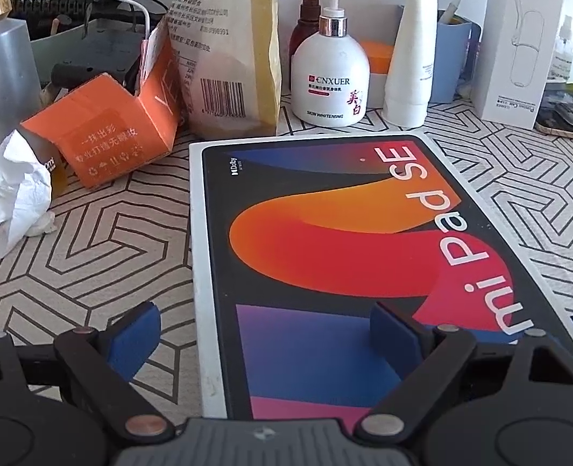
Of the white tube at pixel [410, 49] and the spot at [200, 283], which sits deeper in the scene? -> The white tube at pixel [410, 49] lies farther out.
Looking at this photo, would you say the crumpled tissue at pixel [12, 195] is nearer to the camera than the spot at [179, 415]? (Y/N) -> N.
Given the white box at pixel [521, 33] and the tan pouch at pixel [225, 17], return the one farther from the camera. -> The more distant is the white box.
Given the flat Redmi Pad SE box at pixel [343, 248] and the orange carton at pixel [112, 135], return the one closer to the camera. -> The flat Redmi Pad SE box, I think.
